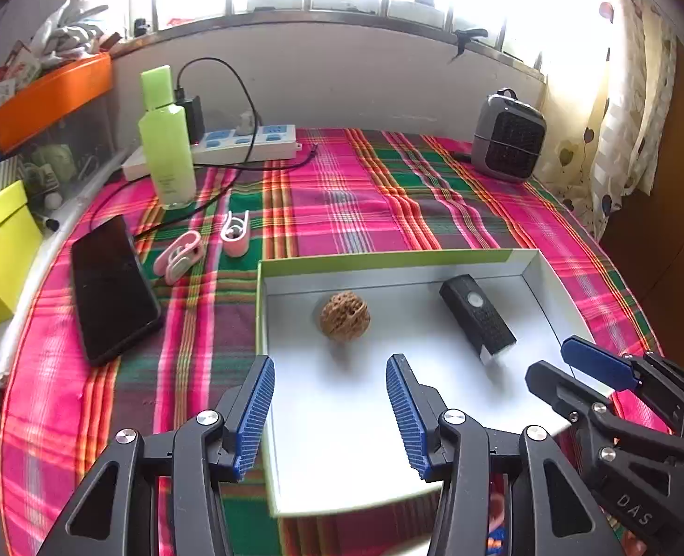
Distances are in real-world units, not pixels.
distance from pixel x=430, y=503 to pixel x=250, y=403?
About 12.1 cm.
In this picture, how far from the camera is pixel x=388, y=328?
About 19.2 cm.
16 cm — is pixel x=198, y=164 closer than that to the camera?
No.
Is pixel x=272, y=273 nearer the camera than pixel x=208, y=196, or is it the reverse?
Pixel x=272, y=273.
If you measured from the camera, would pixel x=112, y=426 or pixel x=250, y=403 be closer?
Pixel x=250, y=403.
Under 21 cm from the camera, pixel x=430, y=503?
Yes.
